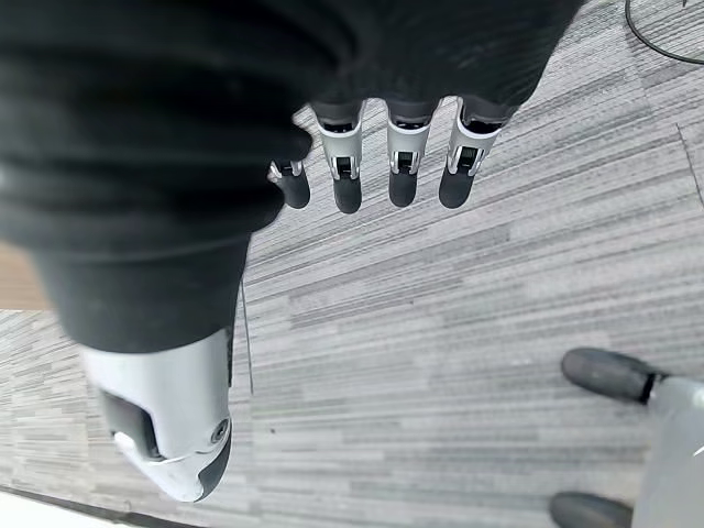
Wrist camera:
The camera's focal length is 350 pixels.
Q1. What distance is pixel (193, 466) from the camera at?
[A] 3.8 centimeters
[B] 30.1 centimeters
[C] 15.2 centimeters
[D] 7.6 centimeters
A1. D

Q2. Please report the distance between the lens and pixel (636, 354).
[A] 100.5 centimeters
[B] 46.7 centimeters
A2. B

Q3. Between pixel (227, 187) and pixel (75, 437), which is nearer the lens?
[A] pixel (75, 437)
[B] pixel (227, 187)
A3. B

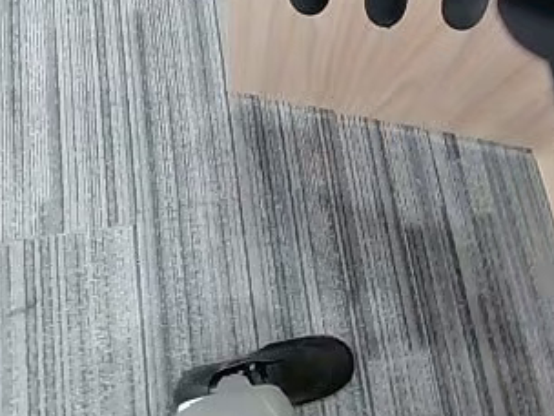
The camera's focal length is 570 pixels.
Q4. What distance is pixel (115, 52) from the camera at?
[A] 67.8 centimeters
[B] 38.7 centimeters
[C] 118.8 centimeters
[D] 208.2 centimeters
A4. A

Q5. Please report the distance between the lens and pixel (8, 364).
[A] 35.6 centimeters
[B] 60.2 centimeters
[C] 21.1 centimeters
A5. B

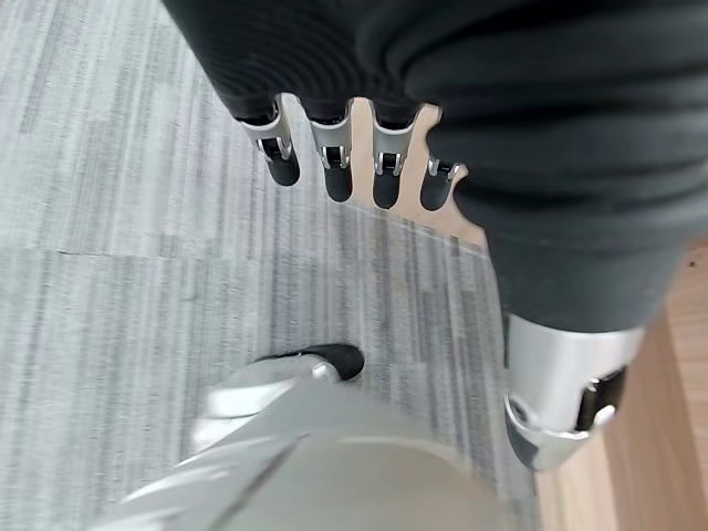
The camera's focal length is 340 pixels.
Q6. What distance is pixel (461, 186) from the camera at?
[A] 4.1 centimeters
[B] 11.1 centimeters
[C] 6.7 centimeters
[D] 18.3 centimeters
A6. C

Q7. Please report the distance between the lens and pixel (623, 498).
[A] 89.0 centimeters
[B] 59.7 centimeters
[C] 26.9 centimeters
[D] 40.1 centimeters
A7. B

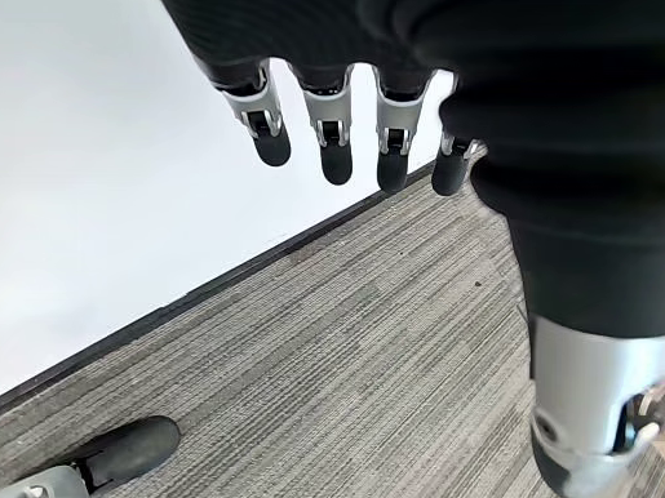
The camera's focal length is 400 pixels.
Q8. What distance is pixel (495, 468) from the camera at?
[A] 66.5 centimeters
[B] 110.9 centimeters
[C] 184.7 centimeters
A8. A

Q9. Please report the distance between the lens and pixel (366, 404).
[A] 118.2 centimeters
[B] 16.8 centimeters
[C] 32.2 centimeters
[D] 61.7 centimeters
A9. D

